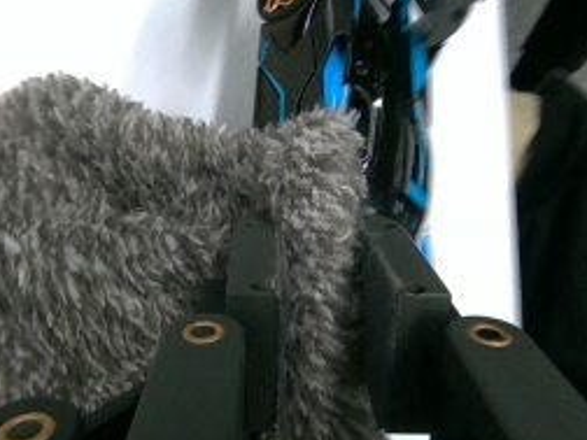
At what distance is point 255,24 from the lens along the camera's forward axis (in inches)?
8.01

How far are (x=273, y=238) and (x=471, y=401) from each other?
0.046 metres

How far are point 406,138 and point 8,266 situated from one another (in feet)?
0.359

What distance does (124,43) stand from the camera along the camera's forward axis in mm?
190

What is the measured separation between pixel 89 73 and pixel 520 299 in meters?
0.237

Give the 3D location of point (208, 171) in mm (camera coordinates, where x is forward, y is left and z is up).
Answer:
(120, 20, 12)

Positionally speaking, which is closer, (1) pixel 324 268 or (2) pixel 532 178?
(1) pixel 324 268

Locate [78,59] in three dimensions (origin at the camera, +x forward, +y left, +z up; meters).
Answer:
(0.184, 0.080, 0.060)

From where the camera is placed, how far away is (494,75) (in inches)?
8.50

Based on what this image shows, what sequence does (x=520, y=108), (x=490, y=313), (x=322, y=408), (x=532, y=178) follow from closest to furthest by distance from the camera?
(x=322, y=408), (x=490, y=313), (x=532, y=178), (x=520, y=108)

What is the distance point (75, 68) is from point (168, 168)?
90mm

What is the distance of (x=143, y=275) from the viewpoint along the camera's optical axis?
0.376 ft

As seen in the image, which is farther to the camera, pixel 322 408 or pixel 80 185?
pixel 80 185

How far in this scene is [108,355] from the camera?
109 mm

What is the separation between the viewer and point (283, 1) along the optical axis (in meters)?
0.149

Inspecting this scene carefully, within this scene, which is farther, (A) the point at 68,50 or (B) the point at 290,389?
(A) the point at 68,50

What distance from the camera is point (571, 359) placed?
0.814 ft

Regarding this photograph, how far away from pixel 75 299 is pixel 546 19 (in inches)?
18.69

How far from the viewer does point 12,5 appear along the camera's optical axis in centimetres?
18.7

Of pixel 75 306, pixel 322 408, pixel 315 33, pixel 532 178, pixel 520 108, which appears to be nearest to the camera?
pixel 322 408

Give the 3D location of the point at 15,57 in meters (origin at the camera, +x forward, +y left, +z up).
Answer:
(0.180, 0.102, 0.060)

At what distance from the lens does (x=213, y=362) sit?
6.4 centimetres

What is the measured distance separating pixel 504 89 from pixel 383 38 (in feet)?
0.275
